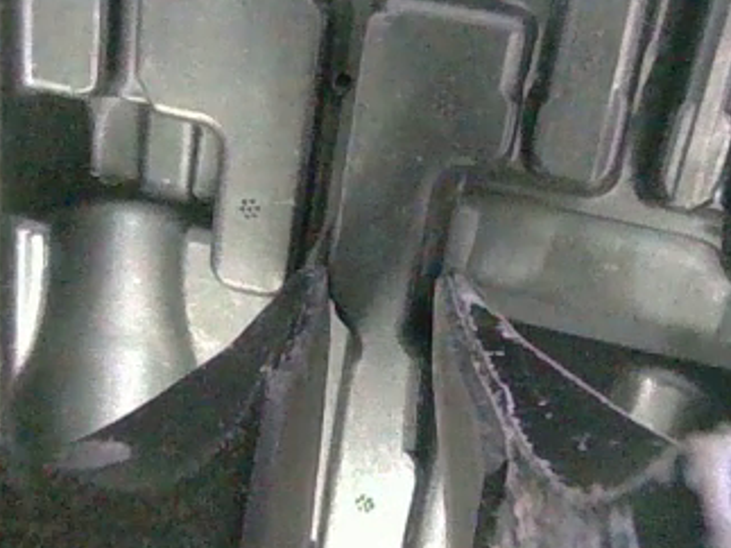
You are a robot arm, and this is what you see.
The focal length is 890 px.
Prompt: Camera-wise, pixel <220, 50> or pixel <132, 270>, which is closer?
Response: Pixel <220, 50>

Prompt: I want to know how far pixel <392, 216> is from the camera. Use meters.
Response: 0.139 m

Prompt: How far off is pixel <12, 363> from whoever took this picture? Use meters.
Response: 0.164 m

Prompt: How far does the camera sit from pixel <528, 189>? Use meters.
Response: 0.133 m

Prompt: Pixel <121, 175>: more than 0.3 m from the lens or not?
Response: No

